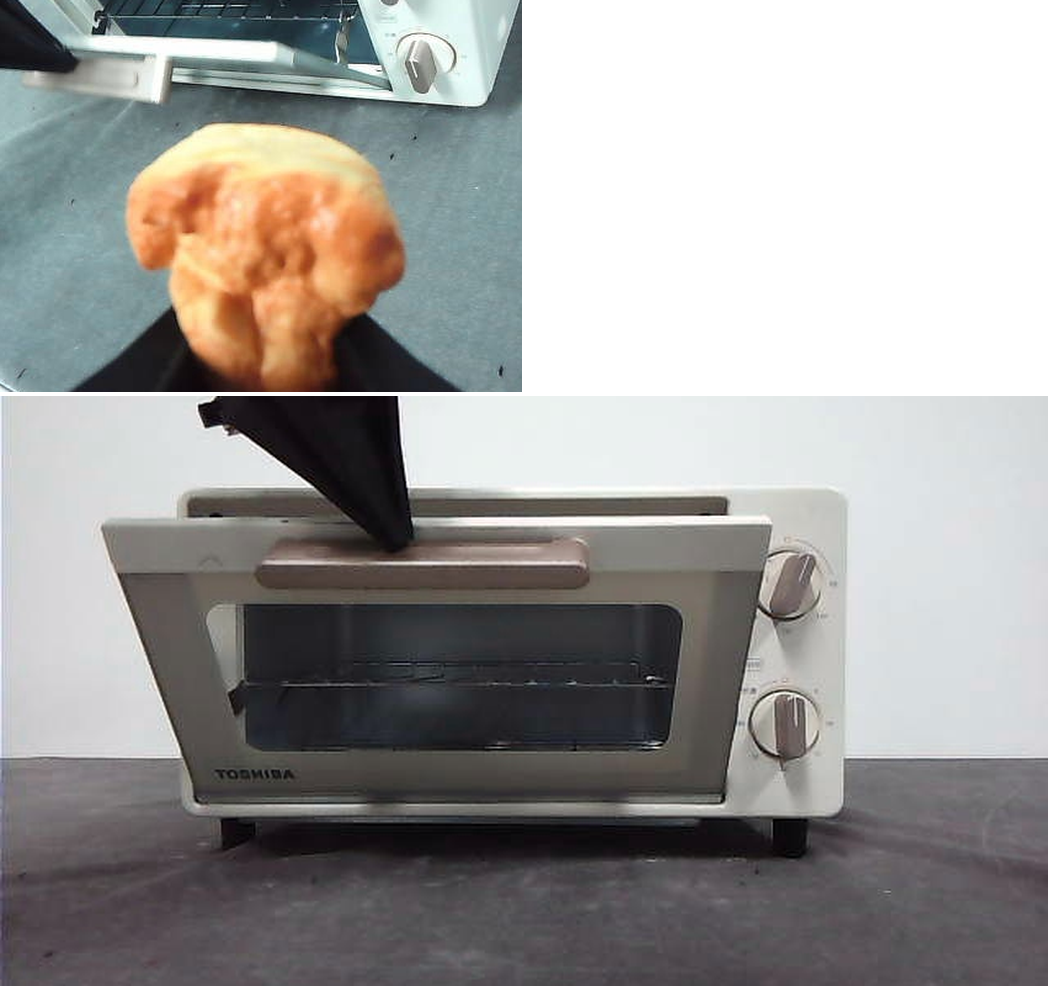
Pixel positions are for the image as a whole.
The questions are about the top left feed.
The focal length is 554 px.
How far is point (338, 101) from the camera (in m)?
0.464
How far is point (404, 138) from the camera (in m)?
0.417
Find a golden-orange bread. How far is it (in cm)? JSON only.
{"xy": [264, 237], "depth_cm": 8.3}
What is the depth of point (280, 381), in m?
0.086
